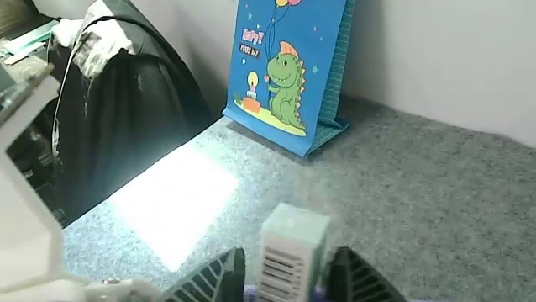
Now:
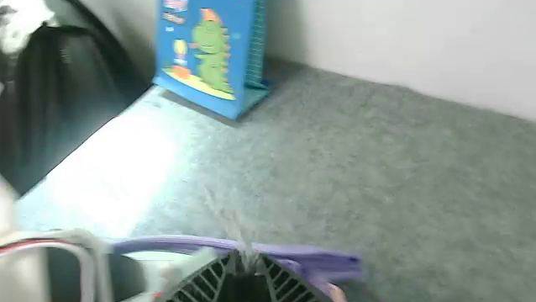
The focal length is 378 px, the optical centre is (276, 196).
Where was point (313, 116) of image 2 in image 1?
[394, 160]
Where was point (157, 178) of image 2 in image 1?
[216, 213]
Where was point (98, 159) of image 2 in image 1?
[158, 187]
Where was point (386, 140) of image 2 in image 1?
[484, 195]
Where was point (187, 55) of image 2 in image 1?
[260, 88]
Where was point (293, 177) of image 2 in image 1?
[369, 228]
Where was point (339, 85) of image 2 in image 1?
[424, 128]
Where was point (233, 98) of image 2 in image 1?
[304, 134]
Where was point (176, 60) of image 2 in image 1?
[248, 92]
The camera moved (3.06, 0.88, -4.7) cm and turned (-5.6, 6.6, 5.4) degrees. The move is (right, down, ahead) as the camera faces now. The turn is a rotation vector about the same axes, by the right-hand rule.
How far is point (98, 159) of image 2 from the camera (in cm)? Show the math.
Match in image 1: (158, 187)
Lens distortion: small
Without the rotation = (158, 187) rotated by (5.6, -6.6, -5.4) degrees = (105, 162)
Parallax in x = 105 - 98 = 7 px, too small to triangulate
Depth ~ 56.2 cm
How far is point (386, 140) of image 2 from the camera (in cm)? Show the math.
Match in image 1: (484, 195)
Lens distortion: small
Without the rotation = (484, 195) rotated by (5.6, -6.6, -5.4) degrees = (429, 142)
Parallax in x = 429 - 386 = 43 px
Pixels from centre = 429 - 276 = 153 px
Depth = (focal length * move right - pixels from centre * move ahead) / parallax = (378 * 3.06 - 153 * (-4.7)) / 43 = (1156.68 - (-719.1)) / 43 = 1875.78 / 43 = 43.6 cm
